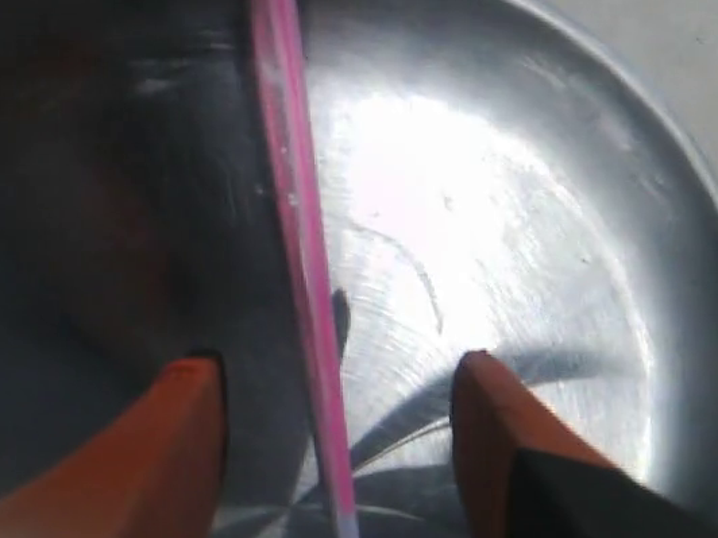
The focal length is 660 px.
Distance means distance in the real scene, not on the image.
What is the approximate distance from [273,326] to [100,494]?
0.222 feet

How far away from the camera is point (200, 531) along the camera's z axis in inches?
4.16

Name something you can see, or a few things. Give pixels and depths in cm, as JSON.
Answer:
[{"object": "shiny plate", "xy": [528, 239], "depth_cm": 14.9}, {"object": "stick", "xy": [292, 157], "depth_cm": 12.9}]

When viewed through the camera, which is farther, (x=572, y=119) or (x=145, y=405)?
(x=572, y=119)

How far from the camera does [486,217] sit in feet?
0.473

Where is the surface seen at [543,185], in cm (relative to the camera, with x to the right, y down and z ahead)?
(4.0, -1.8, 14.6)

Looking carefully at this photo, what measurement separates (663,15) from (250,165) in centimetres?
9.3

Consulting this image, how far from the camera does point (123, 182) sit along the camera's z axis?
0.121m

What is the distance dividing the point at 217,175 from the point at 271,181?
0.035ft

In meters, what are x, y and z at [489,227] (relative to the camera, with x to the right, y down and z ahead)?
(0.028, -0.009, 0.145)

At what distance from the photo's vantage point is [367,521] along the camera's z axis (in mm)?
157

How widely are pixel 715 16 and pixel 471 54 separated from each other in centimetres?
5.9

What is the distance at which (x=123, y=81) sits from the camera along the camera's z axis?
0.115 metres

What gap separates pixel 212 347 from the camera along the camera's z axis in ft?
0.445

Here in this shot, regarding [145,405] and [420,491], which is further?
[420,491]

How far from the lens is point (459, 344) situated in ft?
0.495

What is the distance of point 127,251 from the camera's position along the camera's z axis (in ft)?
0.409
